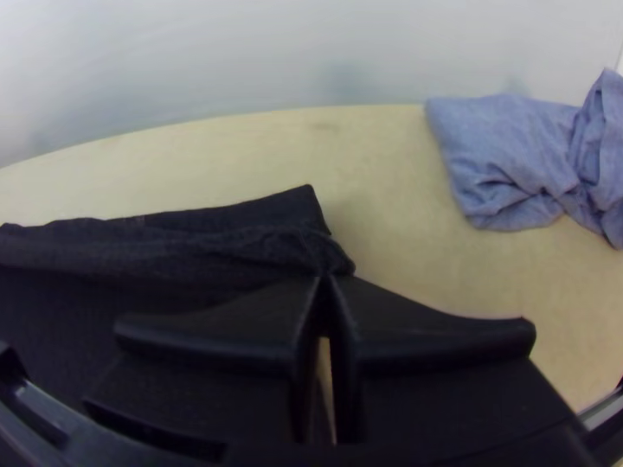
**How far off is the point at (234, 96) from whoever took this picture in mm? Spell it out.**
Four hundred thirty-three millimetres

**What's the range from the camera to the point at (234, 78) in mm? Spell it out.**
Four hundred five millimetres

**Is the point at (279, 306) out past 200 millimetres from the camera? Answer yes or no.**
No

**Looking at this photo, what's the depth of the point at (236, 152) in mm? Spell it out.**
Two hundred ninety-one millimetres

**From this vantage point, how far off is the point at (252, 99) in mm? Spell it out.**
Four hundred thirty-seven millimetres

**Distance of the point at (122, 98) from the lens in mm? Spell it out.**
Four hundred twenty millimetres

